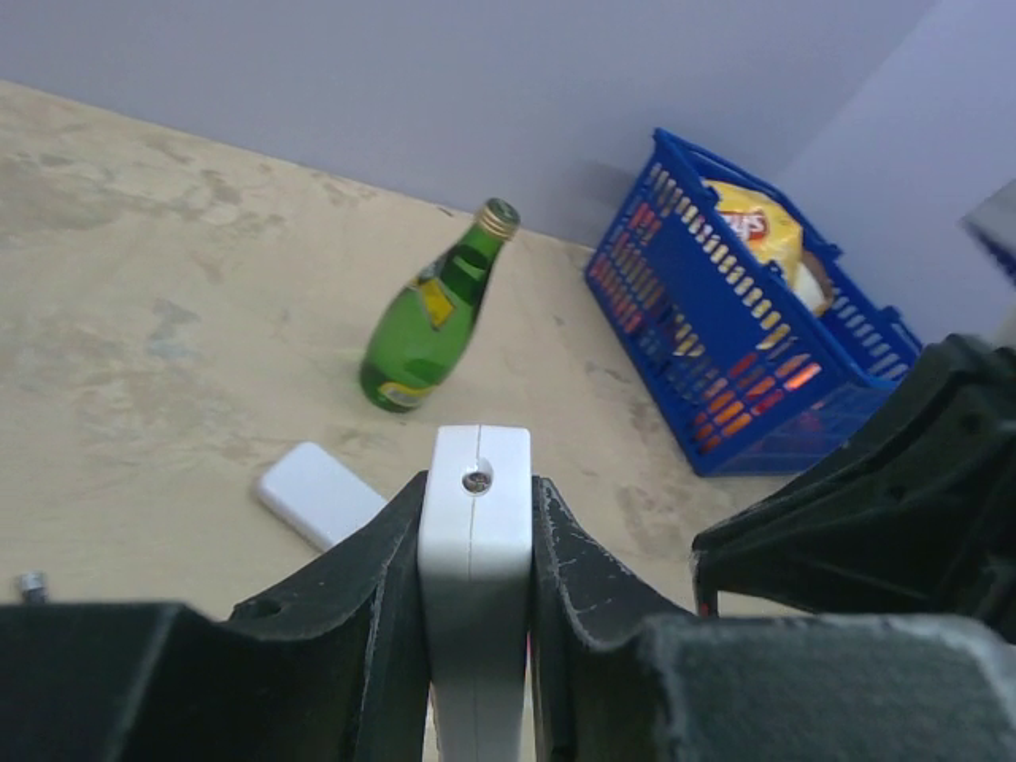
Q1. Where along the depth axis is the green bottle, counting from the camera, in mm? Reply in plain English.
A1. The z-distance from the camera to the green bottle is 443 millimetres.

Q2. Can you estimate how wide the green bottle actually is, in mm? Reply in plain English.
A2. For the green bottle, the width is 55 millimetres.

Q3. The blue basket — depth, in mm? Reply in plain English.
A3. Seen from the camera, the blue basket lies at a depth of 614 millimetres.

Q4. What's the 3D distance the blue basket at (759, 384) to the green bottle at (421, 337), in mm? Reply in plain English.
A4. The Euclidean distance from the blue basket at (759, 384) to the green bottle at (421, 337) measures 355 millimetres.

